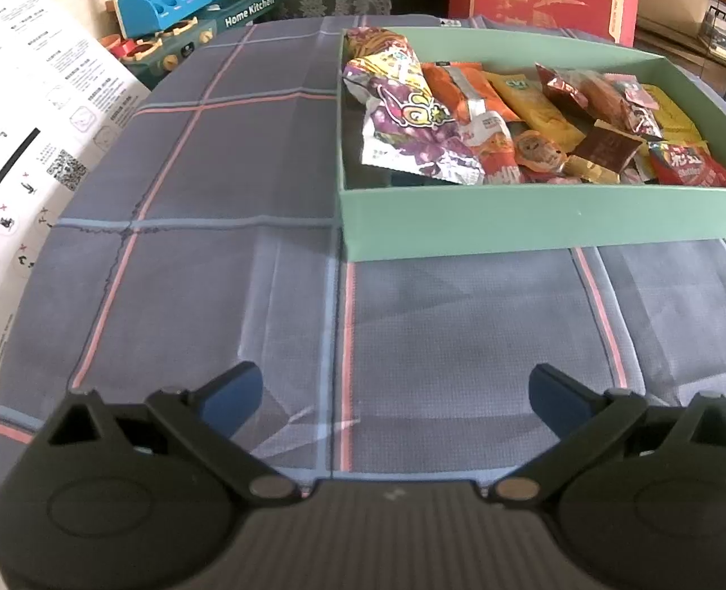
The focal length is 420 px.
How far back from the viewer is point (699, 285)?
22.5cm

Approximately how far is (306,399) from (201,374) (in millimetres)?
60

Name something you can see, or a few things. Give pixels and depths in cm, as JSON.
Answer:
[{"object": "plaid cloth", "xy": [445, 326], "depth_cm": 22.3}]

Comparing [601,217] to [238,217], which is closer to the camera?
[601,217]

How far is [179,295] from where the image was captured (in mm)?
240

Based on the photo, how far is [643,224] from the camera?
0.232 metres

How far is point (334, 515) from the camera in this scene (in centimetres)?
5.6

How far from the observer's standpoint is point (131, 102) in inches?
18.72

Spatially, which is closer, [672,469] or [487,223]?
[672,469]

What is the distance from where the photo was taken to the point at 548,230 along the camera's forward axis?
23.4cm

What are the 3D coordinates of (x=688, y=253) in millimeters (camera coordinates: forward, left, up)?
(242, -242, 27)

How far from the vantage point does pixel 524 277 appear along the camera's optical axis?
0.238 m

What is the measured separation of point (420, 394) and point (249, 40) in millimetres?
497

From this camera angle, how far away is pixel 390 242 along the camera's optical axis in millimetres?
237

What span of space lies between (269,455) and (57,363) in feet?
0.503

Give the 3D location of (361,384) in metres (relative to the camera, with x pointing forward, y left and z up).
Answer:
(0.207, 0.001, -0.045)

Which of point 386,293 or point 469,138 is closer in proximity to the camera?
point 386,293

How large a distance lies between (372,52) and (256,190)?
14.5 cm
